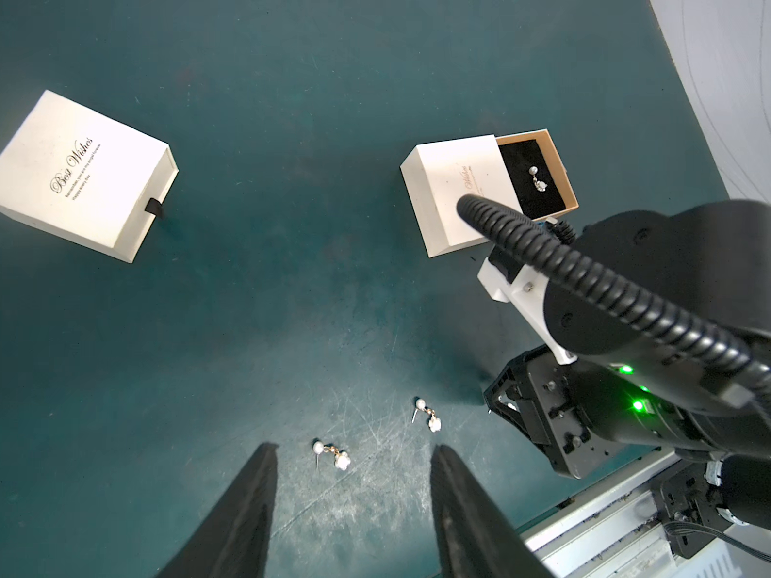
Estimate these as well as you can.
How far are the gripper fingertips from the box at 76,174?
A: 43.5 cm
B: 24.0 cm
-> B
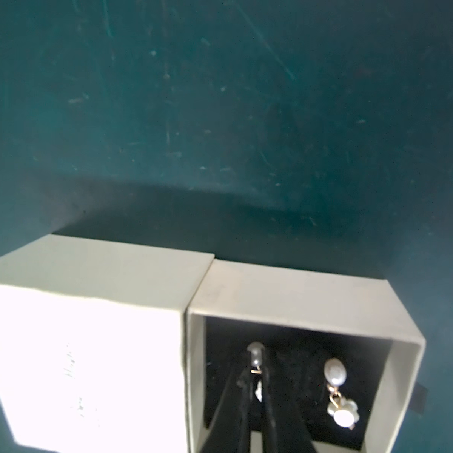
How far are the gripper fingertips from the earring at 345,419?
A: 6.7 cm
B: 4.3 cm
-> B
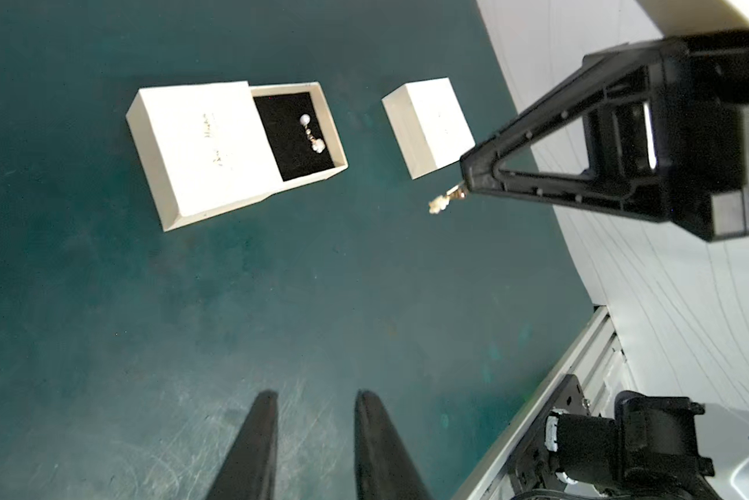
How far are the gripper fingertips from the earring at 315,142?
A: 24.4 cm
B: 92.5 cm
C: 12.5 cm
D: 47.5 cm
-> A
